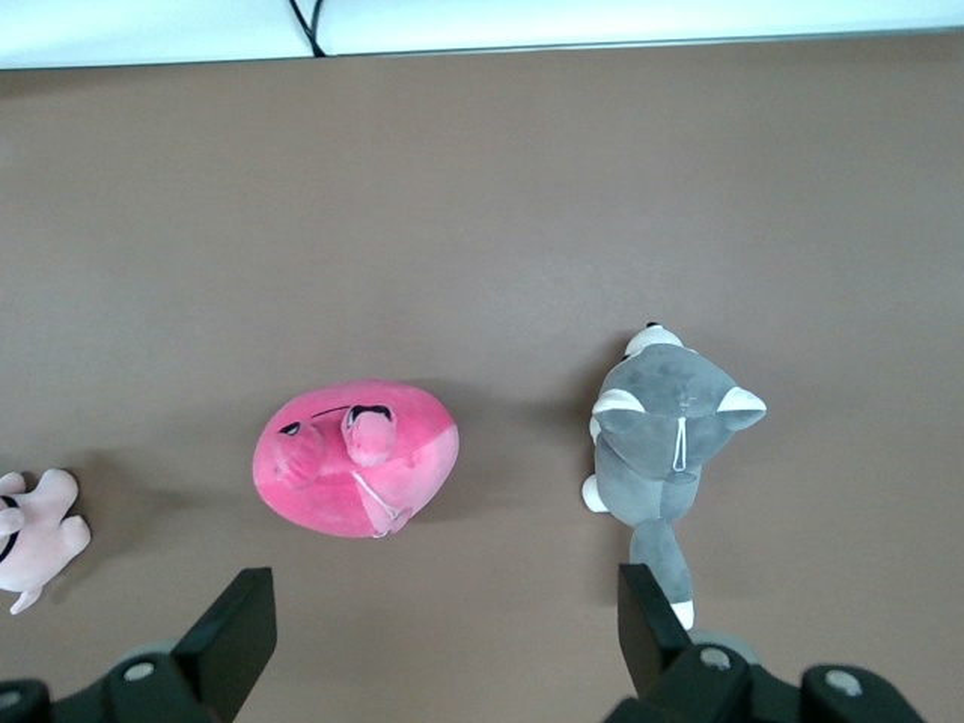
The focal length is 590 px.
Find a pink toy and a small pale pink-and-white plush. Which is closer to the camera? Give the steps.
Pink toy: pixel (356, 460), depth ≈ 45.4 cm
Small pale pink-and-white plush: pixel (35, 536), depth ≈ 57.4 cm
Comparison: 45.4 < 57.4
Answer: pink toy
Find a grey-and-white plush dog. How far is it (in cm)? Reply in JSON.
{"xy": [671, 430], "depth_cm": 46.8}
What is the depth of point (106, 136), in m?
0.62
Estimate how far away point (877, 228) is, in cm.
61.2
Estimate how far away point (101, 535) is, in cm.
63.7
